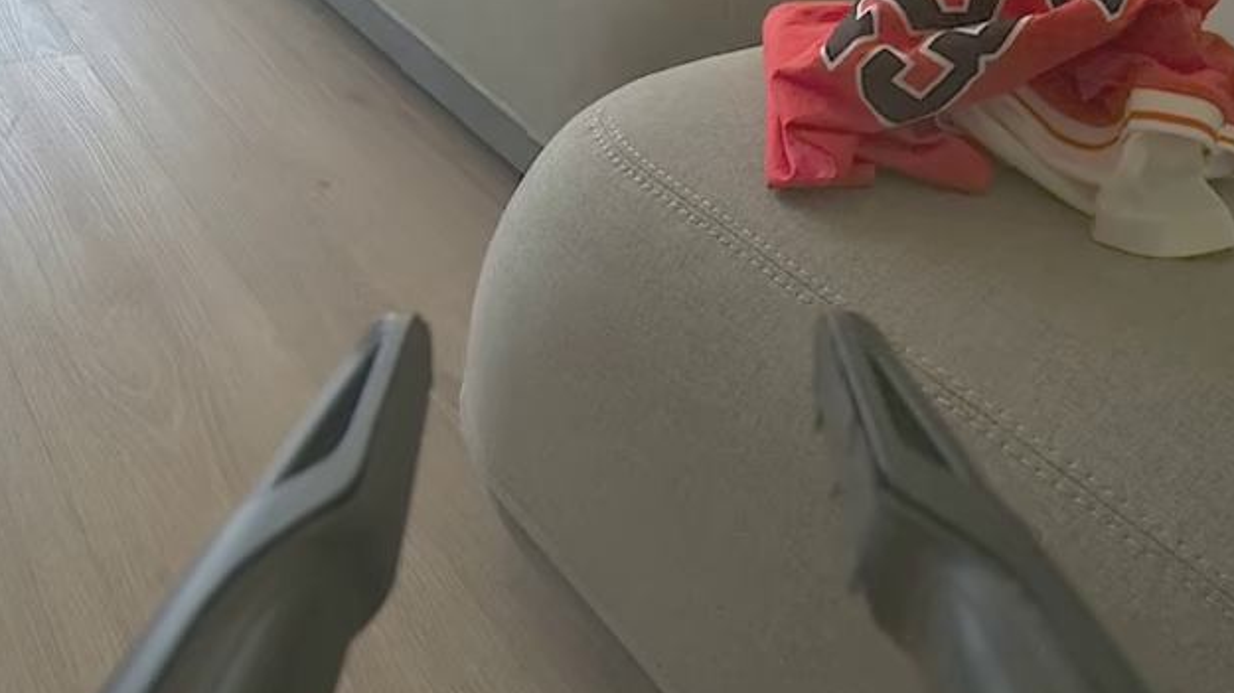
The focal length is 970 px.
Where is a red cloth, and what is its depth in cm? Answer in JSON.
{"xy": [1061, 12], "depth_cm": 37.2}
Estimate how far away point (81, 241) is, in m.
0.826
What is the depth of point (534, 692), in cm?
57.6
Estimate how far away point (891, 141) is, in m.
0.411
